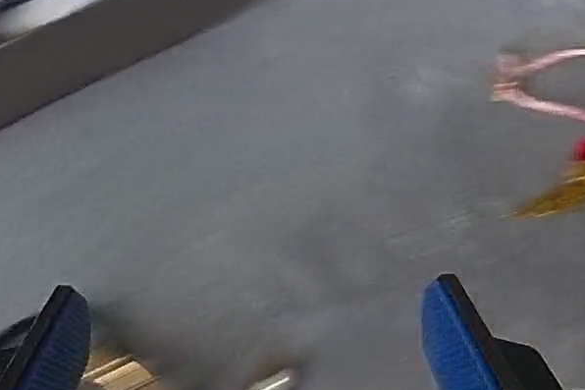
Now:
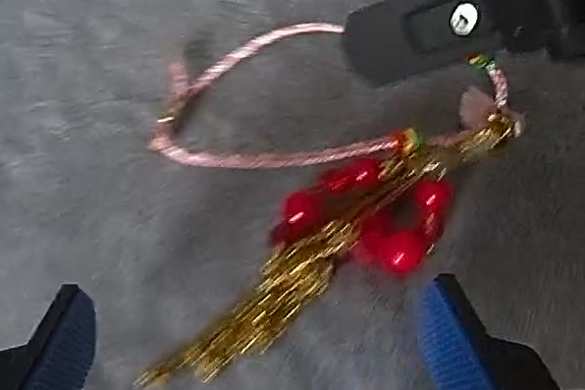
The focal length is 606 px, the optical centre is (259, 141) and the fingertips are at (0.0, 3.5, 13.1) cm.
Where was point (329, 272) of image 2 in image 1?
out of view
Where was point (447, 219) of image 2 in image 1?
out of view
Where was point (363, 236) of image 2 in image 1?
out of view
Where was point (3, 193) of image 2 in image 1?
[402, 99]
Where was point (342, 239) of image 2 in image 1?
out of view
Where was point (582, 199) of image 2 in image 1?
out of view
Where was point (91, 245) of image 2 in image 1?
[469, 139]
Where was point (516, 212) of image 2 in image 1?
out of view
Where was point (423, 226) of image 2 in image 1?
out of view
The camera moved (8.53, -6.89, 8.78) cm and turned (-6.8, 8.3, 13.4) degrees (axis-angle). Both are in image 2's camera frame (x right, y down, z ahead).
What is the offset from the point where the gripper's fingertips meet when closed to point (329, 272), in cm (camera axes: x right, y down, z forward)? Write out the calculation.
Match in image 1: out of view, so can't triangulate
Depth by eye ~ 13.6 cm
Right of the camera = (x - centre x) * depth / focal length = (329 - 259) * 13.6 / 606 = 1.6 cm
Down from the camera = (y - centre y) * depth / focal length = (272 - 141) * 13.6 / 606 = 2.9 cm
Offset = (right, down, depth) - fingertips = (1.6, 2.9, 13.6) - (0.0, 3.5, 13.1) = (1.6, -0.6, 0.5) cm
Would closing now pinch that exact spot? maybe
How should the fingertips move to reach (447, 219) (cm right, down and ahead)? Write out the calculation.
Match in image 1: out of view, so can't triangulate
Depth by eye ~ 14.4 cm
Right of the camera = (x - centre x) * depth / focal length = (447 - 259) * 14.4 / 606 = 4.5 cm
Down from the camera = (y - centre y) * depth / focal length = (219 - 141) * 14.4 / 606 = 1.9 cm
Offset = (right, down, depth) - fingertips = (4.5, 1.9, 14.4) - (0.0, 3.5, 13.1) = (4.5, -1.6, 1.3) cm
Would closing now pinch that exact spot? no
